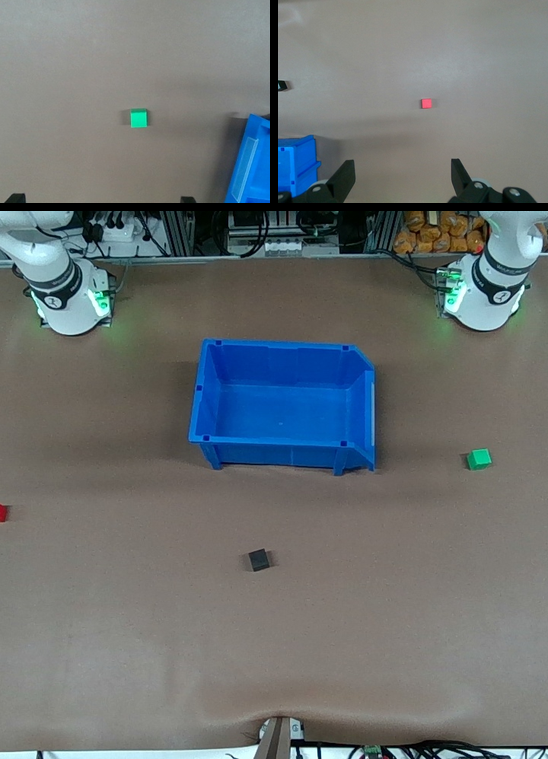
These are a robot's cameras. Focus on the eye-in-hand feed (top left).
What distance separates pixel column 264, row 10 from the camera? Roughly is fine. Reply in plain English. Answer: That's 568 mm.
how far away is pixel column 204, row 201 from the camera in this shot
Roughly is fine. Reply in plain English. Answer: 661 mm, roughly.
Range to the green cube located at column 139, row 118? Roughly is fine. Reply in plain English. Answer: Depth: 580 mm.
